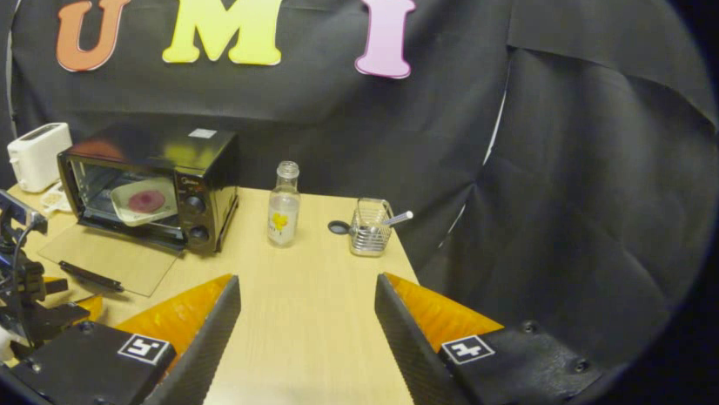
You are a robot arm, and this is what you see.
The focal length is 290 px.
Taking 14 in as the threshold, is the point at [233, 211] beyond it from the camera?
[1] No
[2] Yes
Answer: [2]
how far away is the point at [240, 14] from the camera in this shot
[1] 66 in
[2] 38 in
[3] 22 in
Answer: [3]
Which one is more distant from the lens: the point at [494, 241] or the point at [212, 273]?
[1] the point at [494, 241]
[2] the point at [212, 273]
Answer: [1]
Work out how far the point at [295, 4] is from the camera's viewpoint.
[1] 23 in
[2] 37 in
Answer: [1]
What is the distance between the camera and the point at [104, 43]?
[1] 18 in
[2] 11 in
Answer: [1]
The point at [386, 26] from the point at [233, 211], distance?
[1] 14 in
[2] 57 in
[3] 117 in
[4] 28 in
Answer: [4]
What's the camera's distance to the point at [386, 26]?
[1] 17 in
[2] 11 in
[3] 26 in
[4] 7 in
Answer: [3]
